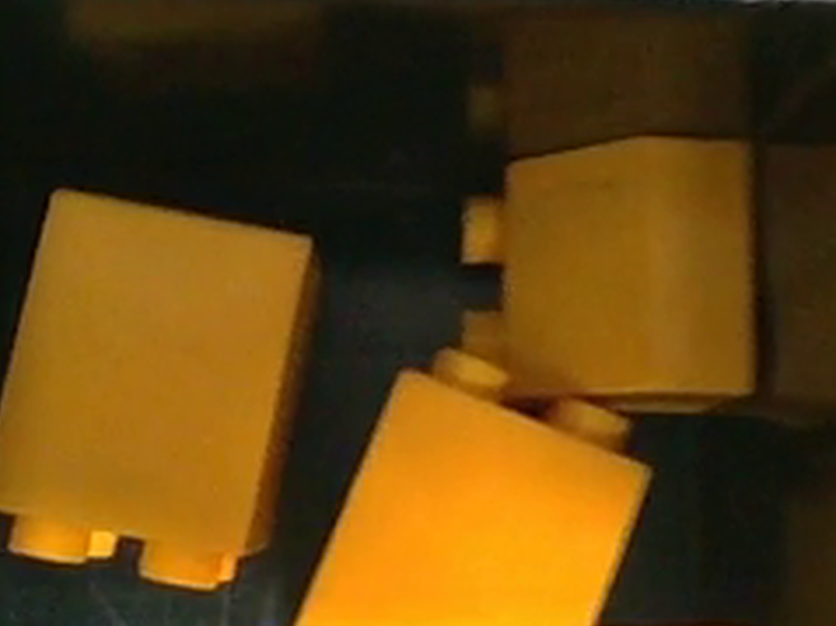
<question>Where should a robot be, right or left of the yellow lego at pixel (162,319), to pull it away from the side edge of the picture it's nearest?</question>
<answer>Right</answer>
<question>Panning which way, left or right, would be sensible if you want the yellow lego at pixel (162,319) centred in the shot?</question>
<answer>Left</answer>
